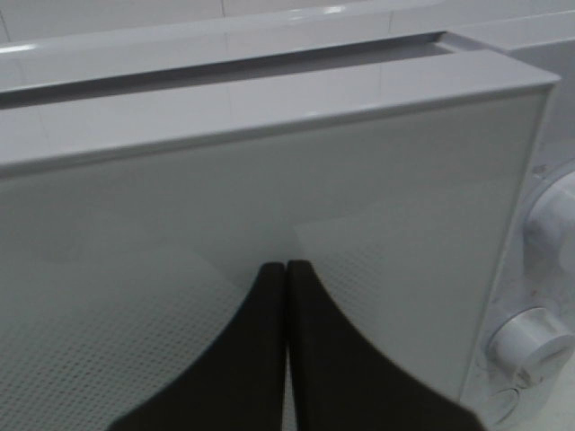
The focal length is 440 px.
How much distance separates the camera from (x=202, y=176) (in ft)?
0.33

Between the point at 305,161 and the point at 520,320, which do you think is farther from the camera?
the point at 520,320

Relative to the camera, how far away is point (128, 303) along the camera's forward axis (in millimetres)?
111

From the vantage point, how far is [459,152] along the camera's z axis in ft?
0.39

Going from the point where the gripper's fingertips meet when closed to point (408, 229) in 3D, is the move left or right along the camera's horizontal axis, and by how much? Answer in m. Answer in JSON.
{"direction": "right", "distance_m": 0.035}

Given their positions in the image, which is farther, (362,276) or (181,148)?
(362,276)

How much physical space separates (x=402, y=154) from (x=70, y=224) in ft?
0.26

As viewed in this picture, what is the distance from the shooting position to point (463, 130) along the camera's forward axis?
0.12 meters

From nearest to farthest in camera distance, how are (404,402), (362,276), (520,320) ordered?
(404,402) < (362,276) < (520,320)

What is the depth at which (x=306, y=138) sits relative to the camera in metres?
0.10

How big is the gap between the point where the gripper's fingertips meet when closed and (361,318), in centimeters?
3.2

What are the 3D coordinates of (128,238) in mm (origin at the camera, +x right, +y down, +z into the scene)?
(-36, 10, 103)

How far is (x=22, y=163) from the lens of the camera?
88 mm

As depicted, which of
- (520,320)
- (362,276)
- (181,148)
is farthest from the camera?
(520,320)

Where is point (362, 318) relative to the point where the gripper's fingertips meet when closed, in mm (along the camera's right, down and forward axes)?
(24, 7, 20)

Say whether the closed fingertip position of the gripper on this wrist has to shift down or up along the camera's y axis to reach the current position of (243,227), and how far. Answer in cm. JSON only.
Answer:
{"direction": "up", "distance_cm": 2.4}

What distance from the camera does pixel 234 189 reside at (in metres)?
0.10

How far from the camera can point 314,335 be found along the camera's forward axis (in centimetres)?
8.2

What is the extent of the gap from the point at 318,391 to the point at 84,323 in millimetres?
71

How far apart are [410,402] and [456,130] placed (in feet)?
0.25

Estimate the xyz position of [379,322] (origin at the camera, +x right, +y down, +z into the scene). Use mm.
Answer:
(30, 41, 144)

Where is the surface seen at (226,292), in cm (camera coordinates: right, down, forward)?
(-1.6, 2.6, 11.9)

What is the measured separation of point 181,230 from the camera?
10.6cm

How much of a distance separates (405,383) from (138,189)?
66mm

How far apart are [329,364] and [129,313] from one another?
6.1 cm

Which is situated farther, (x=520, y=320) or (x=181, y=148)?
(x=520, y=320)
